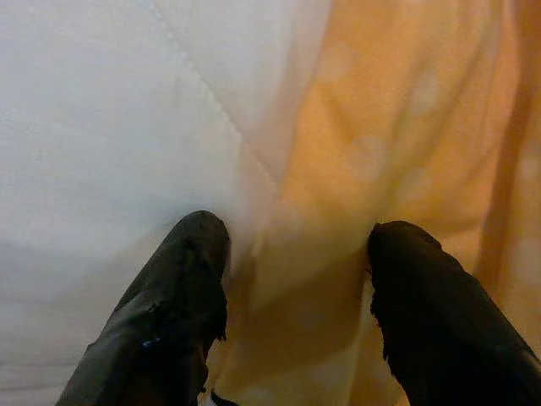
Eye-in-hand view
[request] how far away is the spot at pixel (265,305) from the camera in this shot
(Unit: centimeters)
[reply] 10.1 cm
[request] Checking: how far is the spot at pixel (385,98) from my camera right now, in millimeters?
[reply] 88 mm
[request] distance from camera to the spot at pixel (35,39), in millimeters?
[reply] 81 mm
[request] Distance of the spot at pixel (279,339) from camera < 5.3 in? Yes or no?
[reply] yes
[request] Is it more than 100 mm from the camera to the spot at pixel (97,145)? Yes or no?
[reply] no
